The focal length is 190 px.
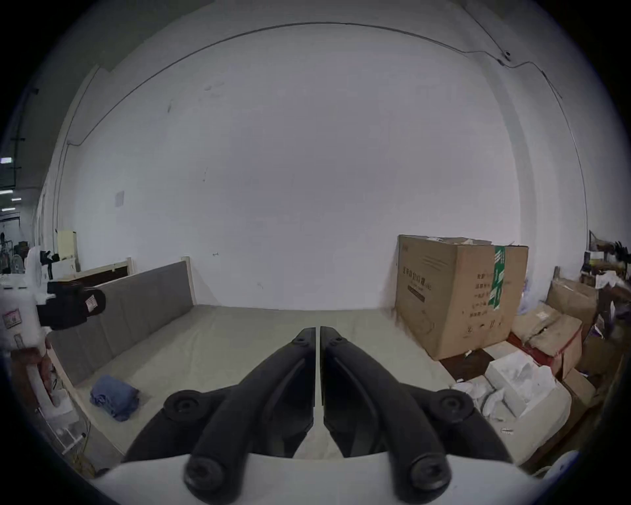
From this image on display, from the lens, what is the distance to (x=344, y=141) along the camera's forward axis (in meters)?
1.07

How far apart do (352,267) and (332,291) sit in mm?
202

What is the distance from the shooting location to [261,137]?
1088 millimetres

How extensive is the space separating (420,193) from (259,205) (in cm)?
107.7

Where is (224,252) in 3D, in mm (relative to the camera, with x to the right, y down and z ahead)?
(-639, -4, 1211)

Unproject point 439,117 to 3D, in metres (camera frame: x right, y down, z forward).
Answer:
(0.972, -1.054, 0.986)

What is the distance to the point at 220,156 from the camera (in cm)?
111.7

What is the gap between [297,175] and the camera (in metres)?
1.12

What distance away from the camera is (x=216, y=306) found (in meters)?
1.24

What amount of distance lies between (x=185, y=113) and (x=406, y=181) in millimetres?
1899

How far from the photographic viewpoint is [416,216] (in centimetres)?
112.1

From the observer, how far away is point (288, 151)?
109.9 centimetres

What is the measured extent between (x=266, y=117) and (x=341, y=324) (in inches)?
57.39

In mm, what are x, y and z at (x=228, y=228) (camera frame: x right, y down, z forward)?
(-596, -171, 1186)

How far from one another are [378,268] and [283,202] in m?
0.75

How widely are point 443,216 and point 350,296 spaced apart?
880 mm

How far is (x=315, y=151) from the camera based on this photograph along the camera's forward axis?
3.583ft

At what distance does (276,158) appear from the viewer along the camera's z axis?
110.9 cm
